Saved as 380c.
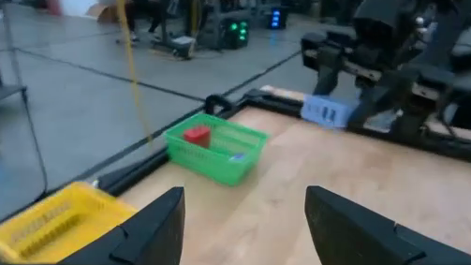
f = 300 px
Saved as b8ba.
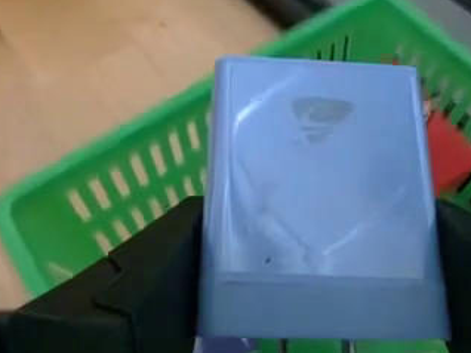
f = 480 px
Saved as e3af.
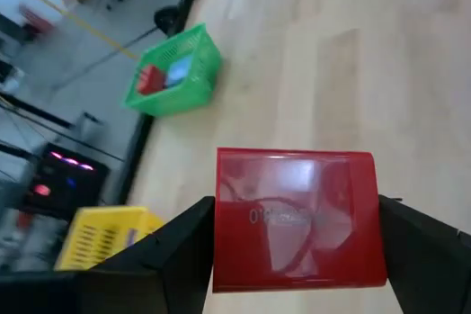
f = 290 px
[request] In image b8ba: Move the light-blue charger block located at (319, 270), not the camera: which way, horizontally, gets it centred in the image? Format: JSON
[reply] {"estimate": "left"}
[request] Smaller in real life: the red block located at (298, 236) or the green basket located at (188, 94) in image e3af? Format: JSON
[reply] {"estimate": "red block"}
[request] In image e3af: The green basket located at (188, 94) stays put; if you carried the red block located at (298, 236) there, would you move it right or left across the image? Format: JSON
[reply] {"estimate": "left"}
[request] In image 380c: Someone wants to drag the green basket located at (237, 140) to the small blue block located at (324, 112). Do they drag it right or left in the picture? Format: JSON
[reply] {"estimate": "right"}
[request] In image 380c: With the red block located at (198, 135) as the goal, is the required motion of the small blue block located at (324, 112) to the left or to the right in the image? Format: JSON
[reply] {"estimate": "left"}
